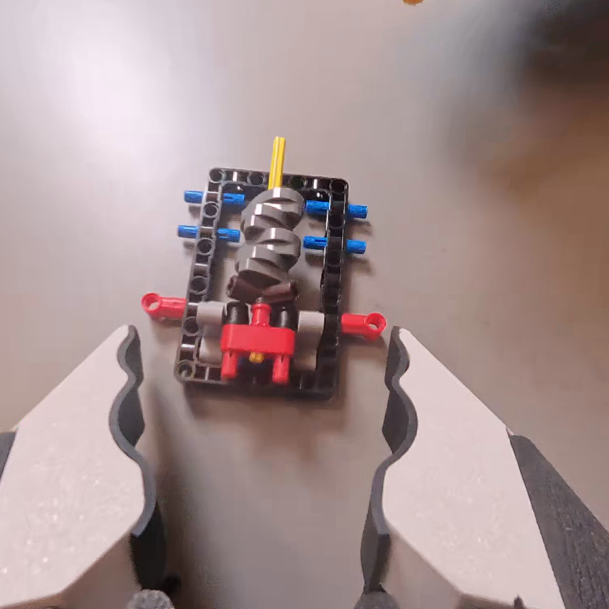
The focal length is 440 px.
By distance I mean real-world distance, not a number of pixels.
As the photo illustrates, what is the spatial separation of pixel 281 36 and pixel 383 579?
0.228 meters

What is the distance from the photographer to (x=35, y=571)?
2.18 inches

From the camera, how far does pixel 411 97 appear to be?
0.216 metres

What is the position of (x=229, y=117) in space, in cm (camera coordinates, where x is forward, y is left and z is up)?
(20.3, 3.4, 7.8)

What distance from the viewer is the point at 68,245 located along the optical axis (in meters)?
0.172

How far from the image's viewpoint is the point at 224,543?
134 millimetres

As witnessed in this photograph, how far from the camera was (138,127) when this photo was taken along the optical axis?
0.197 metres

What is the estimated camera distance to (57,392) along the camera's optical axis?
0.308 feet

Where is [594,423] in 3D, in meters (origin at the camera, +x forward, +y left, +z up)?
(0.162, -0.102, -0.044)

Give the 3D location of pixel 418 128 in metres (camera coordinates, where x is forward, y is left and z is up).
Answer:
(0.209, -0.047, 0.072)

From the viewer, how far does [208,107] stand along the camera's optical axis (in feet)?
0.671

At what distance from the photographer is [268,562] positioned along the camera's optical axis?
133 millimetres

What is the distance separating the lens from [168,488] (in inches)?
5.47
